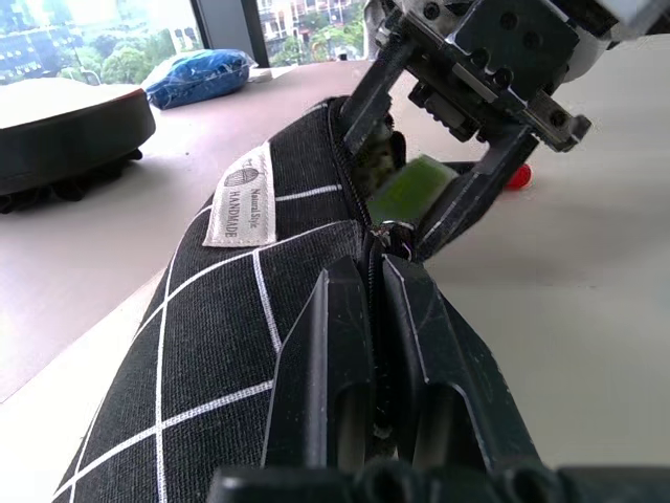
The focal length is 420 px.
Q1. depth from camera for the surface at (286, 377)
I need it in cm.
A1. 6.4 centimeters

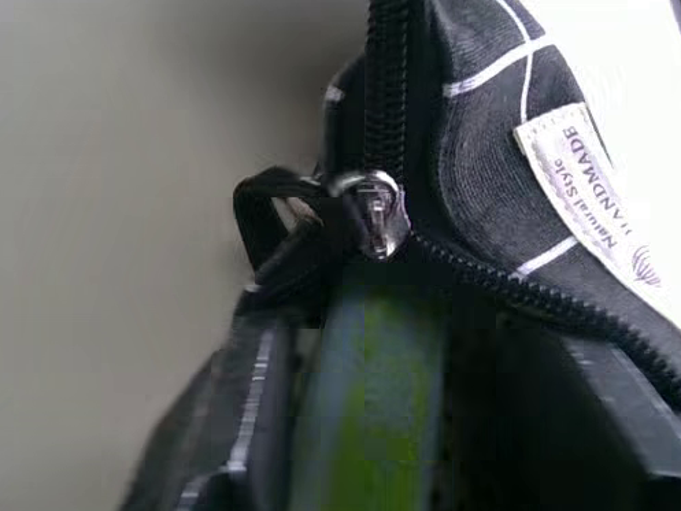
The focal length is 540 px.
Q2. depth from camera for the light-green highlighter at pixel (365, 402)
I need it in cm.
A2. 7.3 centimeters

